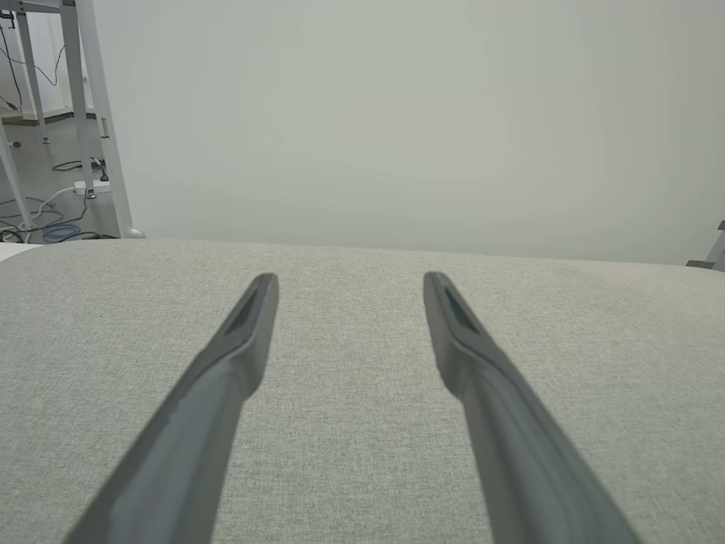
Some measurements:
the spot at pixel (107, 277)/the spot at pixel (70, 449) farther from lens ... spot at pixel (107, 277)
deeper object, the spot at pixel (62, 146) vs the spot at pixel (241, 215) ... spot at pixel (62, 146)
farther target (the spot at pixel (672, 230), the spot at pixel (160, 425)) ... spot at pixel (672, 230)
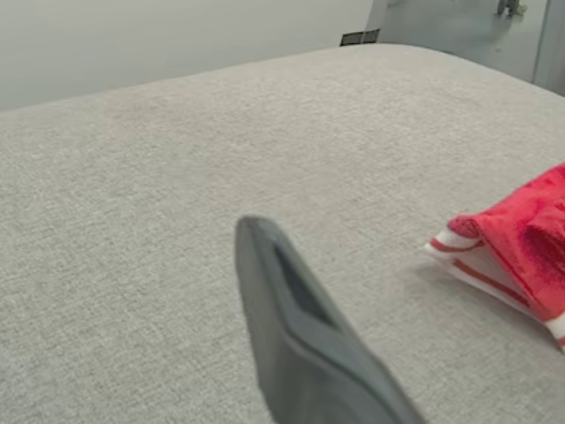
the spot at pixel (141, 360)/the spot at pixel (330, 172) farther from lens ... spot at pixel (330, 172)
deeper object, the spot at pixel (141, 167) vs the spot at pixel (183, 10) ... spot at pixel (183, 10)
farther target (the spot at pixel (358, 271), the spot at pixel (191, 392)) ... spot at pixel (358, 271)
